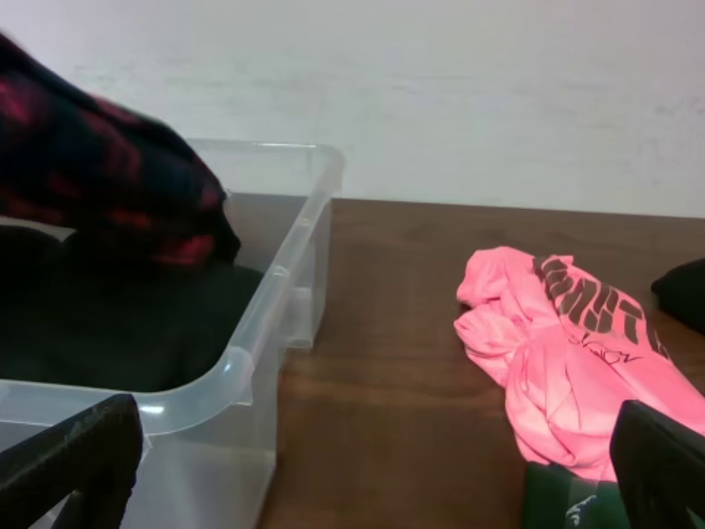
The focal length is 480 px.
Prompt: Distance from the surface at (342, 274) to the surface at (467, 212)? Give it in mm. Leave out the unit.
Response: 210

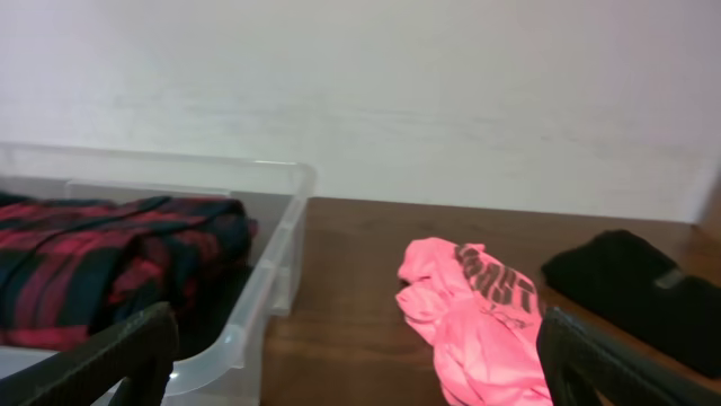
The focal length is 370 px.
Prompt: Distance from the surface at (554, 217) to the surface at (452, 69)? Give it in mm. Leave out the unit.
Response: 307

